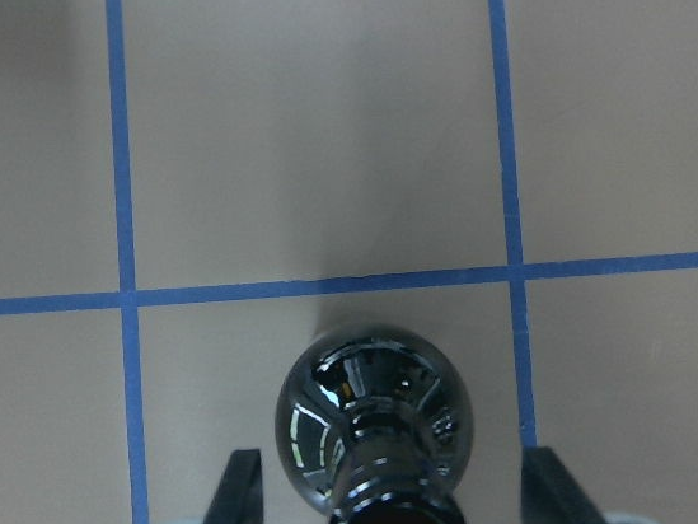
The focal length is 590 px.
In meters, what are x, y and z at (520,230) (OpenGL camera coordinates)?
(0.107, 0.019, -0.366)

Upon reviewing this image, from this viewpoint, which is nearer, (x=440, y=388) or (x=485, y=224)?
(x=440, y=388)

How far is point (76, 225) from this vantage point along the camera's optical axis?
364mm

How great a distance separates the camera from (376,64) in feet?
1.21

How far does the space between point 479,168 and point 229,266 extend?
167mm

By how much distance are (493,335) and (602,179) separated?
4.65 inches

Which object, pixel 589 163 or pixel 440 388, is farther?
pixel 589 163

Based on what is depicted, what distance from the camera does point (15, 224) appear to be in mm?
363

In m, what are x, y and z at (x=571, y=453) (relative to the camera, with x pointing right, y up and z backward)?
(0.137, -0.118, -0.363)

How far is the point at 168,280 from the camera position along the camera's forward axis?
1.192 ft

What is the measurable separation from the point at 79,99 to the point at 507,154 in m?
0.27

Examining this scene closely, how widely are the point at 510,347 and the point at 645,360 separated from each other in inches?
3.31

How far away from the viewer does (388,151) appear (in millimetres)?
367

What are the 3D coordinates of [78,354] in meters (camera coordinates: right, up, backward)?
(-0.167, -0.057, -0.362)

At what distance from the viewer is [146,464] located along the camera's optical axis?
1.183 ft

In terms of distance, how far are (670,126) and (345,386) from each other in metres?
0.28

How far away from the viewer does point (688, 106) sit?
0.37 metres

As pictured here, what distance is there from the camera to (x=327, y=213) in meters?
0.36

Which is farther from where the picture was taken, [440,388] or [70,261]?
[70,261]

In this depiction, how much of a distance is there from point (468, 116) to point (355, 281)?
0.410ft

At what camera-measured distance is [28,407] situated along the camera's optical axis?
1.184 feet
